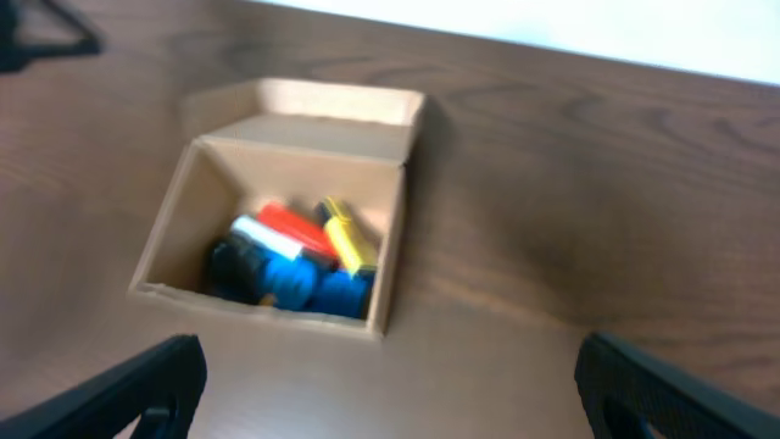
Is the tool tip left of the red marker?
No
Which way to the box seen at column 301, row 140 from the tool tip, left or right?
Left
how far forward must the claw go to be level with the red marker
~29.0 cm
